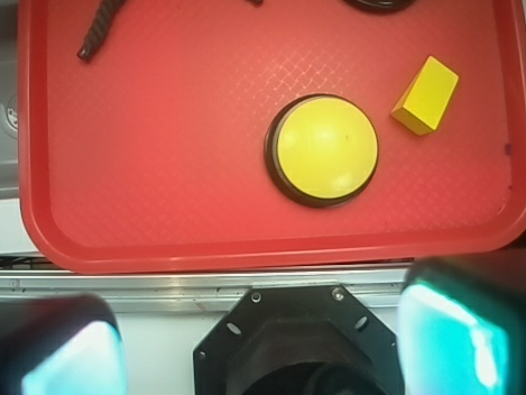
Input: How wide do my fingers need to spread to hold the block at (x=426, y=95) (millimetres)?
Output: 34 mm
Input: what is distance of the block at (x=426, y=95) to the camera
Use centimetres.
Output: 27.7 cm
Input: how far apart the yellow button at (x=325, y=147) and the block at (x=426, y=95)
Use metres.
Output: 0.091 m
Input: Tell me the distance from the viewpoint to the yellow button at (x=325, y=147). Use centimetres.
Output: 26.2 cm
